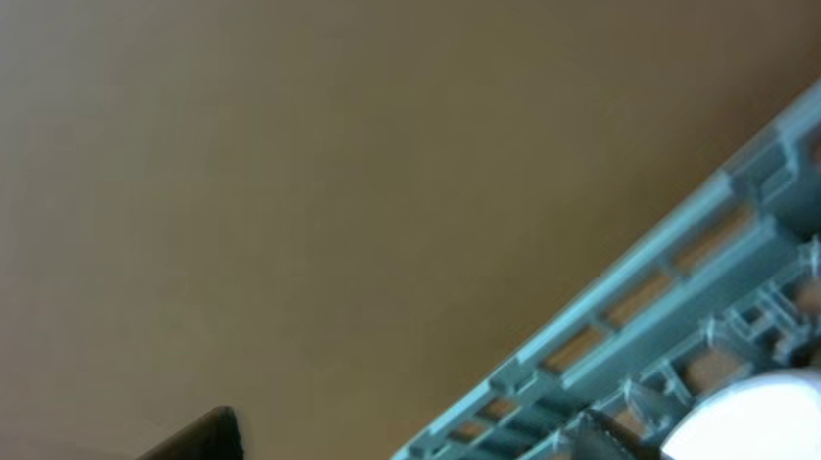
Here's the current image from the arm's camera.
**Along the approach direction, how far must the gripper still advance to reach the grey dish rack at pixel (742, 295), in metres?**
about 0.182 metres

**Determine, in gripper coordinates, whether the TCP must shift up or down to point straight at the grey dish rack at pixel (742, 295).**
down

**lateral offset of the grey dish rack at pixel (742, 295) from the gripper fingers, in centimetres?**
20.1 centimetres right

